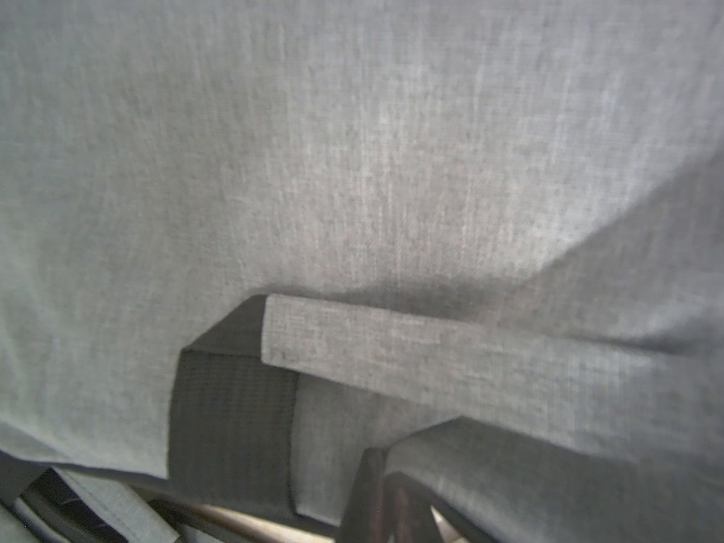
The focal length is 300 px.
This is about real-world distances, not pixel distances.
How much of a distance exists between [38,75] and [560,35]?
0.15 metres

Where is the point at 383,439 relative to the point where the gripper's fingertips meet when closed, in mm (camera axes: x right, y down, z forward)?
(3, -2, 4)

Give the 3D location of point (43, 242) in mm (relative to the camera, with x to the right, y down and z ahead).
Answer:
(-108, -9, 108)

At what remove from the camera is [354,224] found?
86 mm

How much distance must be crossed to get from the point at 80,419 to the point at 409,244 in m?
0.13

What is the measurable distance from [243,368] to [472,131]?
92 mm

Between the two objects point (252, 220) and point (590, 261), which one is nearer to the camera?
point (590, 261)

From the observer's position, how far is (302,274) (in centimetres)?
9.4

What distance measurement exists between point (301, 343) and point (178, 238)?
0.166 ft

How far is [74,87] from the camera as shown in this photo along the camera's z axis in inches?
3.94

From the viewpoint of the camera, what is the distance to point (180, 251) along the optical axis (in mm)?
100

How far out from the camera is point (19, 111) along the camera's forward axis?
104 mm

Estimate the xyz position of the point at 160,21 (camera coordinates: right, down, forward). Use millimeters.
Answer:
(-56, -65, 89)

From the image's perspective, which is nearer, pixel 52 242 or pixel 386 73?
pixel 386 73

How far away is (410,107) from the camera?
0.08 meters

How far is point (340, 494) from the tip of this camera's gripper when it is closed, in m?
0.02

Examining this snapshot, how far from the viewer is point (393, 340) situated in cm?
8.6

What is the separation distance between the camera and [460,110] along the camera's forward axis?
0.07 metres

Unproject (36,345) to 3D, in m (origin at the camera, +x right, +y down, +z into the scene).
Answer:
(-0.114, 0.024, 0.110)

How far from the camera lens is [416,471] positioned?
0.273 ft

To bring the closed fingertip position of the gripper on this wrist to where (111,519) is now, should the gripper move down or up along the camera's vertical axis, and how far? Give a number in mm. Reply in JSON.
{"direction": "down", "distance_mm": 96}

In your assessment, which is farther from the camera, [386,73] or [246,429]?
[246,429]

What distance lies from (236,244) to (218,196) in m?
0.01

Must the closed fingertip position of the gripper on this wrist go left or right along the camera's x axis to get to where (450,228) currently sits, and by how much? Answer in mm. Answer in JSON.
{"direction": "right", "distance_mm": 19}

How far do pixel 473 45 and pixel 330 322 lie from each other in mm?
75
